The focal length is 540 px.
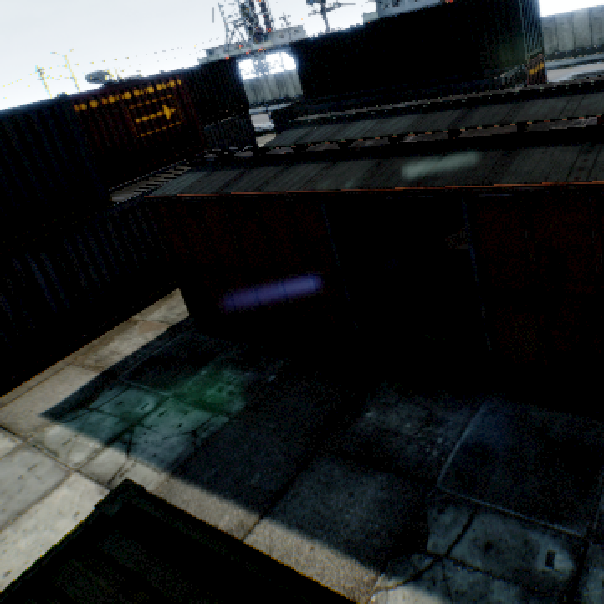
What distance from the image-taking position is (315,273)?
1002 centimetres

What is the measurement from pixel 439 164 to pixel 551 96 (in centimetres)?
407

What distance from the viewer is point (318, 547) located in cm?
735

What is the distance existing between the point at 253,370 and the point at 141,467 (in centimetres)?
266

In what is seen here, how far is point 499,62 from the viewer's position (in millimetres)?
20283

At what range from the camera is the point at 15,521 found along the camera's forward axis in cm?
970

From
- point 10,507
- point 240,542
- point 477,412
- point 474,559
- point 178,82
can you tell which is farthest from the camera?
point 178,82

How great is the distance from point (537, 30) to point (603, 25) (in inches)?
812

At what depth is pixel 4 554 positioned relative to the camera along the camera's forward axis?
9132 millimetres

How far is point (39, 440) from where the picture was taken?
38.0ft

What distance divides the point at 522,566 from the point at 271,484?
3.71m

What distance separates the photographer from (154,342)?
1392 cm

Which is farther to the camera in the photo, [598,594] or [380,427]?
[380,427]

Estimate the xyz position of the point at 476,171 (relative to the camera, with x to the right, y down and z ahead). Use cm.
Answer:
(253, -191, 732)

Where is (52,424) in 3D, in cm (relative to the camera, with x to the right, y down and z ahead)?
(-488, 228, 1197)

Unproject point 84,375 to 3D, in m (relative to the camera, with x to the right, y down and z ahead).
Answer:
(-4.88, 1.52, 13.44)

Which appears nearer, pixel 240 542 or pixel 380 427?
pixel 240 542

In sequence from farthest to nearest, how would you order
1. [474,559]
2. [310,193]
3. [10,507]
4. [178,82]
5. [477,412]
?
[178,82] → [10,507] → [310,193] → [477,412] → [474,559]

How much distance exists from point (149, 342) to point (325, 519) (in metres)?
7.73

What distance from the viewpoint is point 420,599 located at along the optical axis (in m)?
6.33

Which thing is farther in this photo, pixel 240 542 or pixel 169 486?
pixel 169 486

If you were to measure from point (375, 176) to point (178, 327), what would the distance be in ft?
25.1

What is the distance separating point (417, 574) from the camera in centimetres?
658
